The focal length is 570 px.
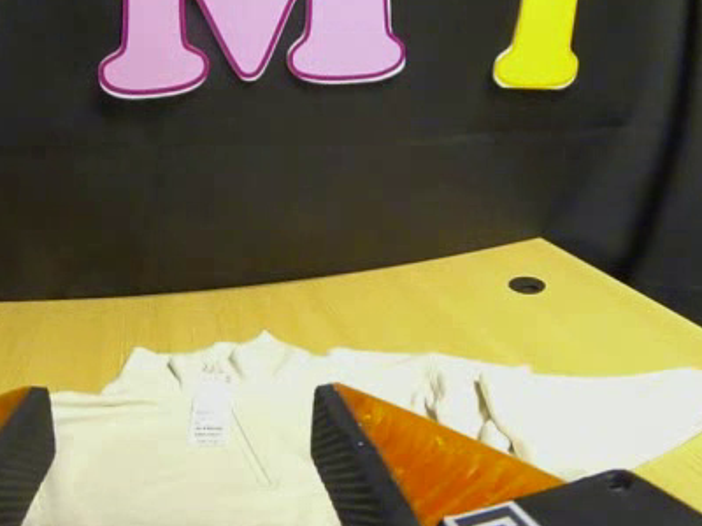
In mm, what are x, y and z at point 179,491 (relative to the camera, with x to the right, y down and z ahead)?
(-123, 225, 425)

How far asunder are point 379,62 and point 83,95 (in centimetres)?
34.9

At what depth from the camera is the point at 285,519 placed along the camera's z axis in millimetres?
411

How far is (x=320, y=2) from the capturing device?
0.563 m

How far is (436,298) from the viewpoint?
0.749m

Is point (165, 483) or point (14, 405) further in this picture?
point (165, 483)

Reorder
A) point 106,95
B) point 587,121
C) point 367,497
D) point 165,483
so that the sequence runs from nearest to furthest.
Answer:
point 367,497
point 165,483
point 106,95
point 587,121

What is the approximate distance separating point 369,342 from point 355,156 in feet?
0.857

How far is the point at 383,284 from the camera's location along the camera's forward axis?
0.783m

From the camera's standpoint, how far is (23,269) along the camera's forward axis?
2.084ft

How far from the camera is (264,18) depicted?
54.8cm

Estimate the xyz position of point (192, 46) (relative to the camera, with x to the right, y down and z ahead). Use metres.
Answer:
(-0.163, -0.261, 0.538)

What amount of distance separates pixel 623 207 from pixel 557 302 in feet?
1.231

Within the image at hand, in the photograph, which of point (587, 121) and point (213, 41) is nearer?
point (213, 41)

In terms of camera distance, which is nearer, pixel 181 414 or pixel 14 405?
pixel 14 405

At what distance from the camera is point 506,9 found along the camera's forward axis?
67.0 cm

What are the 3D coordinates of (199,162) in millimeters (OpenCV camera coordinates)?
(-176, -133, 628)

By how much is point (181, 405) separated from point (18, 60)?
44.2 centimetres

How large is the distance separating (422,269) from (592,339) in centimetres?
28.6

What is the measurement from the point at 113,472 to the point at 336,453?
37.6 centimetres

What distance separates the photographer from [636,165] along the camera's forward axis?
0.950 m

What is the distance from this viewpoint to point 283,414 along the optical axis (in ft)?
1.745

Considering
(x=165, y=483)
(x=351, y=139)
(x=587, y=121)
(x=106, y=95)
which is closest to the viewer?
(x=165, y=483)
